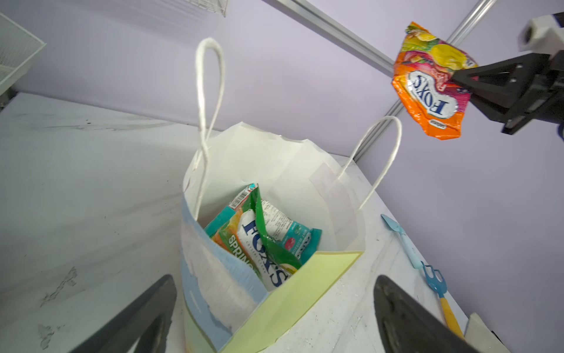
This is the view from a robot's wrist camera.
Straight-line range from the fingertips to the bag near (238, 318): 70 mm.
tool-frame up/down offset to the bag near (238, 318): Down 61 mm.
